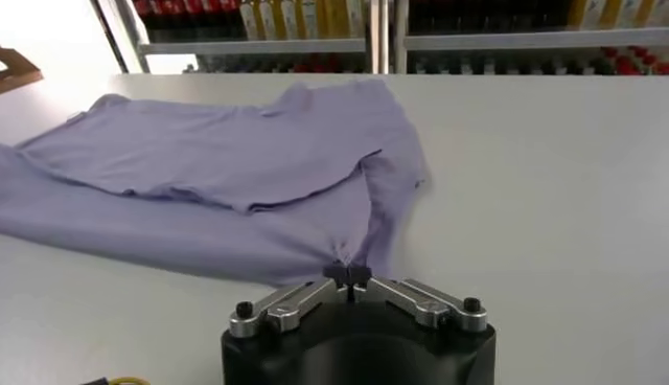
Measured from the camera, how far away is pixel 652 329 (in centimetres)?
21.5

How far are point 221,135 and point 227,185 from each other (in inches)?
5.26

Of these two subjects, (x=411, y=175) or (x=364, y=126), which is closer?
(x=411, y=175)

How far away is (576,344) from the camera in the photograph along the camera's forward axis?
0.693ft

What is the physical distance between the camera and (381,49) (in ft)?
3.209

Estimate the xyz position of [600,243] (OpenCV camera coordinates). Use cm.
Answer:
(20.7, 3.7, 27.0)

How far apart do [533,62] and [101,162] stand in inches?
48.96

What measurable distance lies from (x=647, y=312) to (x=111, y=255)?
416mm

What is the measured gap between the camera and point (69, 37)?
2.188m

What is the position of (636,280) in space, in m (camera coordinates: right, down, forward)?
(0.210, 0.059, 0.242)

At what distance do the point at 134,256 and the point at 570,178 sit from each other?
41.3 centimetres

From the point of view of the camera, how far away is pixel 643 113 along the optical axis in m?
0.415

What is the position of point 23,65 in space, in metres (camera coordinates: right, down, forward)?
(-2.098, -0.873, 2.299)

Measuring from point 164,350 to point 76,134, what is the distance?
43.6 cm

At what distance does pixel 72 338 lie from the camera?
9.61 inches

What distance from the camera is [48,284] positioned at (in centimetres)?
28.6

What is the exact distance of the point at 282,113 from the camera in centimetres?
50.1

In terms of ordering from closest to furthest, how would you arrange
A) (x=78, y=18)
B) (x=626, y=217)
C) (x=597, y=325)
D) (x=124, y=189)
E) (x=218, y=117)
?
1. (x=597, y=325)
2. (x=626, y=217)
3. (x=124, y=189)
4. (x=218, y=117)
5. (x=78, y=18)

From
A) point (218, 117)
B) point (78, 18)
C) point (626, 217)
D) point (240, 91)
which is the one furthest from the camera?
point (78, 18)

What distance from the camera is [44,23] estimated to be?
7.146ft

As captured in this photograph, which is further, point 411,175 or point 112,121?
point 112,121

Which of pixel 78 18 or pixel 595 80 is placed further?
pixel 78 18

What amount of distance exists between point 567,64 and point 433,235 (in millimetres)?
1138
